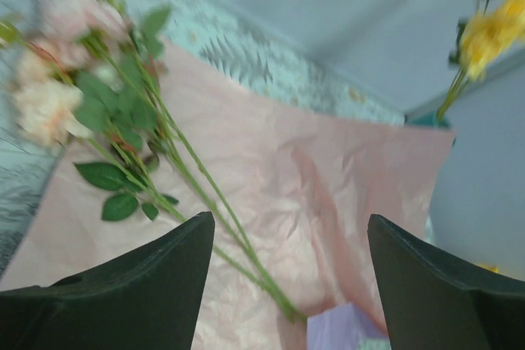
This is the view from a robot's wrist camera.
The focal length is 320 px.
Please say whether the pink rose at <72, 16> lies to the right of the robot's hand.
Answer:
no
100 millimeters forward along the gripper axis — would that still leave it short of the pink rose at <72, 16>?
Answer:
yes
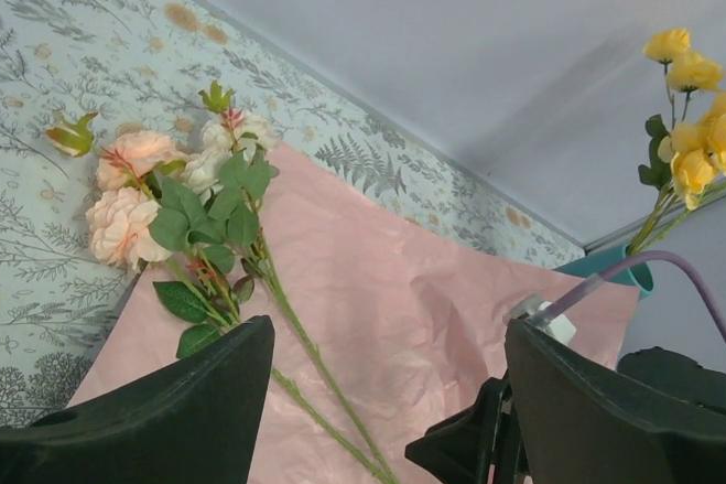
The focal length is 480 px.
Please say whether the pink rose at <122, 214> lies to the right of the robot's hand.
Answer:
no
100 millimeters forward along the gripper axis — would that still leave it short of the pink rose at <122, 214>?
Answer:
yes
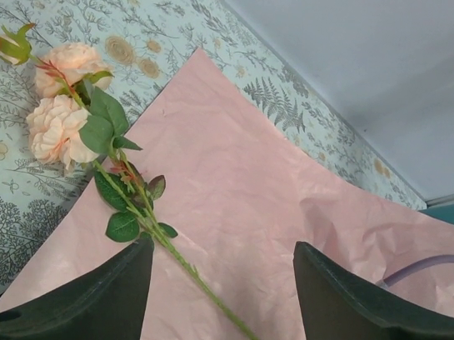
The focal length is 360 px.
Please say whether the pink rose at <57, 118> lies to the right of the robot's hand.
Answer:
no
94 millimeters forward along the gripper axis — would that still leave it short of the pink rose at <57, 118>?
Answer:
yes
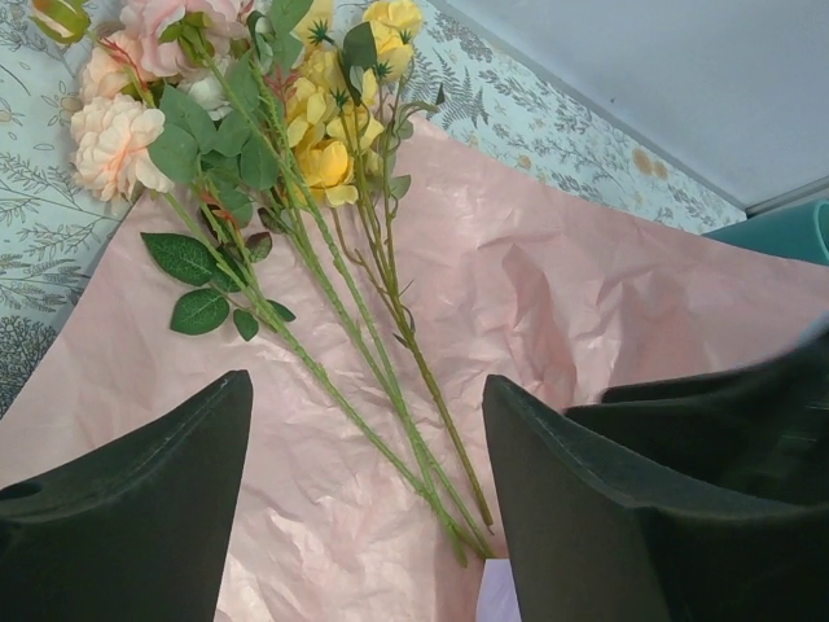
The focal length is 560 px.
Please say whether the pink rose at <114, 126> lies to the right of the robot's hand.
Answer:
no
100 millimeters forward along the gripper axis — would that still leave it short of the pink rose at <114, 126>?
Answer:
yes
